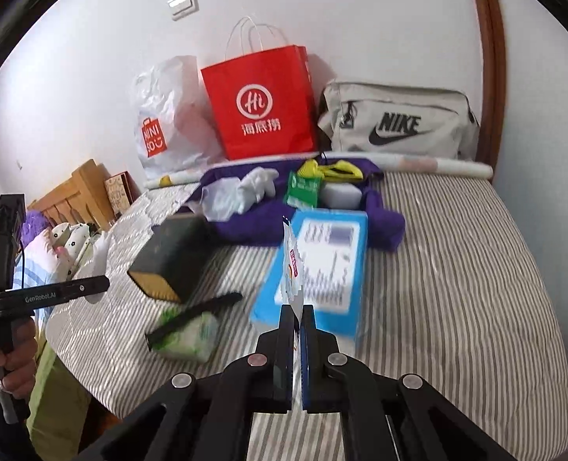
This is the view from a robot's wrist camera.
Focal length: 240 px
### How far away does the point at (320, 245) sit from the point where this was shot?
about 24.2 centimetres

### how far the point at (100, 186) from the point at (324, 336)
about 116.4 centimetres

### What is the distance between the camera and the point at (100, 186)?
about 84.8 centimetres

